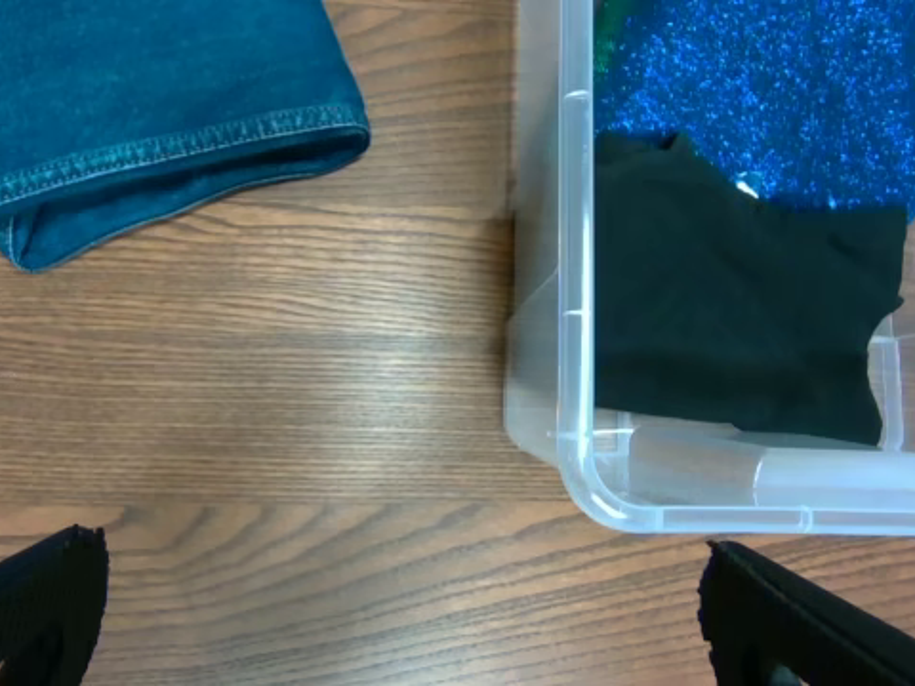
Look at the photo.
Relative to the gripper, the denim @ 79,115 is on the left.
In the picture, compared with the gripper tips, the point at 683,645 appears lower.
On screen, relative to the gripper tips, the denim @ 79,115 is higher.
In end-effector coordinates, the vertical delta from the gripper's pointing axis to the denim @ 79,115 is 4 centimetres up.
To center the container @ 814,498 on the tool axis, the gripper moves 16 centimetres right and 9 centimetres down.
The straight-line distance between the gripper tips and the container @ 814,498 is 22 centimetres.
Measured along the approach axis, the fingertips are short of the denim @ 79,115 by 23 centimetres.
